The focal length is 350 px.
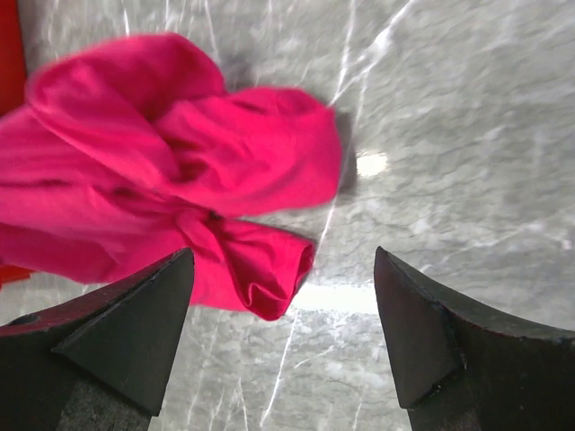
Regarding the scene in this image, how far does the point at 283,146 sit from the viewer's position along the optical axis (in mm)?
257

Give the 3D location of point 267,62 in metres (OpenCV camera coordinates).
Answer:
(-0.023, -0.131, 0.305)

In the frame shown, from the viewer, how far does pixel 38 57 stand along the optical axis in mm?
456

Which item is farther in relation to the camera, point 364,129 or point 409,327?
point 364,129

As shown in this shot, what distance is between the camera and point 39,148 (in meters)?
0.25

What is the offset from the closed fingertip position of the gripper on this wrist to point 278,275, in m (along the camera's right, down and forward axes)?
(-0.008, 0.034, 0.153)

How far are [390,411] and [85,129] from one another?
30.6 centimetres

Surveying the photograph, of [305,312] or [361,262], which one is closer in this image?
[361,262]

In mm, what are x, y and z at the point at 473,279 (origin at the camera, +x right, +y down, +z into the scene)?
(125, 46, 244)

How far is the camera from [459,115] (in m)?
0.24

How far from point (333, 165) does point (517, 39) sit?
0.14 m

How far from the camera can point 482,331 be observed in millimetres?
65

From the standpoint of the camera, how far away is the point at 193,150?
0.914 ft

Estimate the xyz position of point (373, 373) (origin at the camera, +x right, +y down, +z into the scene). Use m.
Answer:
(0.063, 0.128, 0.281)

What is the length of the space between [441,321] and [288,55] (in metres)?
0.27

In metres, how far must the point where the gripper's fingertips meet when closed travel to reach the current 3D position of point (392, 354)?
0.06

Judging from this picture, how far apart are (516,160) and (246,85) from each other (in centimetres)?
22.2

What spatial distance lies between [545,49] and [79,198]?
334 mm

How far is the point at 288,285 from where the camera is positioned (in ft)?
0.98

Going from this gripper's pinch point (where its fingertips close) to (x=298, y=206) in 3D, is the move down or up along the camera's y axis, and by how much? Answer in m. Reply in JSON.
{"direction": "up", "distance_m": 0.024}

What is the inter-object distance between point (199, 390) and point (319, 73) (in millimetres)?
334

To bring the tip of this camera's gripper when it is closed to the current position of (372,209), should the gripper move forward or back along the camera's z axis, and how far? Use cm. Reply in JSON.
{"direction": "forward", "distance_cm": 12.4}

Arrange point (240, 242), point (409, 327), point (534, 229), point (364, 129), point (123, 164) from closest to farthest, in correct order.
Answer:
point (409, 327) < point (534, 229) < point (123, 164) < point (364, 129) < point (240, 242)

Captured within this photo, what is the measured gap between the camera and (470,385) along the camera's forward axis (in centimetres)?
6.6

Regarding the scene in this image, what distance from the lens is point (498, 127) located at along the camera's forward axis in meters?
0.23

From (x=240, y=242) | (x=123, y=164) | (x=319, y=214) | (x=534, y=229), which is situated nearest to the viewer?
(x=534, y=229)

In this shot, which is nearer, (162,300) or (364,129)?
(162,300)
